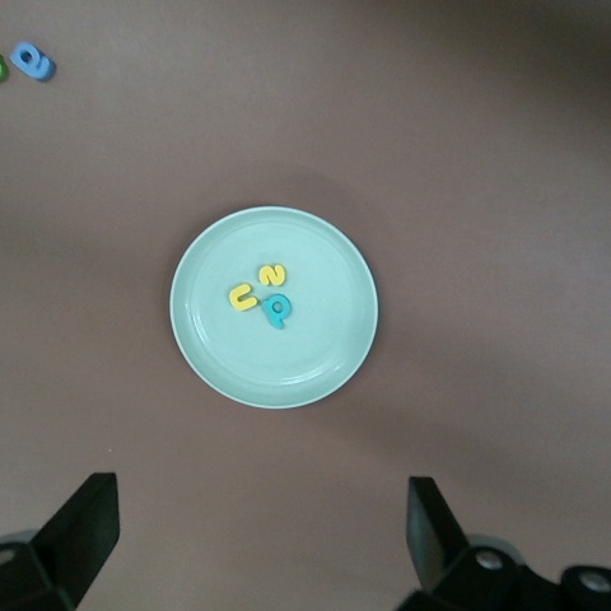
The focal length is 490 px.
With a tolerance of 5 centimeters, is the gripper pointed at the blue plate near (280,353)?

Yes.

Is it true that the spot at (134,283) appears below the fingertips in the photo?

No.

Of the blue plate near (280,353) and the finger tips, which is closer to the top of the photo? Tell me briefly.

The blue plate near (280,353) is nearer the top of the photo than the finger tips.

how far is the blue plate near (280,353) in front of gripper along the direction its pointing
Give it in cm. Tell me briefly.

Roughly 33.8 centimeters ahead of the tips.

